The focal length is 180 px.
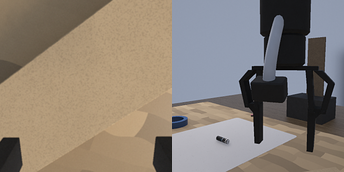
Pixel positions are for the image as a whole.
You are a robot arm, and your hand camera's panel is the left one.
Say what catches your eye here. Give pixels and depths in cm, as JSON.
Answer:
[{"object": "box", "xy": [93, 74], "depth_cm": 16.2}]

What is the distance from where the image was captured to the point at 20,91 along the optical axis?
6.66 inches

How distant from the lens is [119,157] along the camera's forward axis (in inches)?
10.41

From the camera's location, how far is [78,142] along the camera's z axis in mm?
187

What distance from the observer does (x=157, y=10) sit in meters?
0.143

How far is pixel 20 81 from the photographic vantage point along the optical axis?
0.543 feet

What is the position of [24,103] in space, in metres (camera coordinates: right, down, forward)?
(-0.058, 0.017, 0.173)

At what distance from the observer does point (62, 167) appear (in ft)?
0.891

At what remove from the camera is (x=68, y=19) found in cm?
20.0

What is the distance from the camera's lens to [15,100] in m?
0.172

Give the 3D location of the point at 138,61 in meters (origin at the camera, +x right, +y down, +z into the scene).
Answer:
(0.046, -0.022, 0.158)
